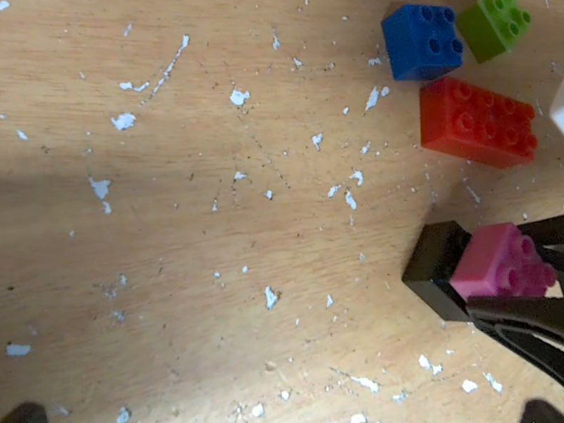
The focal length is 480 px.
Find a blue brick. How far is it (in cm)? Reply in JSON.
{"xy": [421, 38], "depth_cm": 24.2}
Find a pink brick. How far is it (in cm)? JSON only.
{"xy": [502, 270], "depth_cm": 18.9}
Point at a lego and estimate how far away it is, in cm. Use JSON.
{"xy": [473, 124], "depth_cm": 24.1}
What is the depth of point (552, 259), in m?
0.196
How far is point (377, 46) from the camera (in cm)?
25.4
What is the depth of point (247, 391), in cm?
18.3
